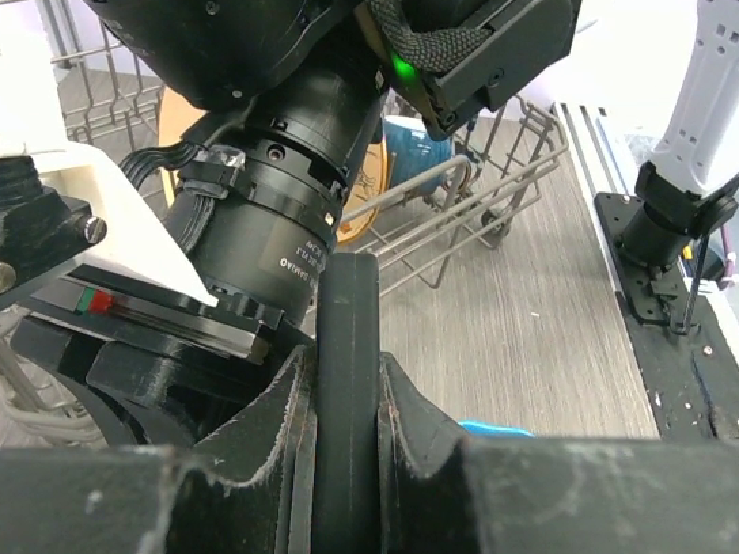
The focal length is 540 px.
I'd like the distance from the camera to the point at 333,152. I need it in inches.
Depth: 7.1 inches.

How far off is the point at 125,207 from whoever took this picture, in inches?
Looks like 4.5 inches.

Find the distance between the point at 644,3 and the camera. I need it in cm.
About 71.6 centimeters.

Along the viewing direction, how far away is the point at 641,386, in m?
It's about 0.510 meters away.

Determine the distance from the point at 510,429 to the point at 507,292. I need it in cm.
My estimate is 16.9 centimeters.

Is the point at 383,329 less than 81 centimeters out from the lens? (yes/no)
yes

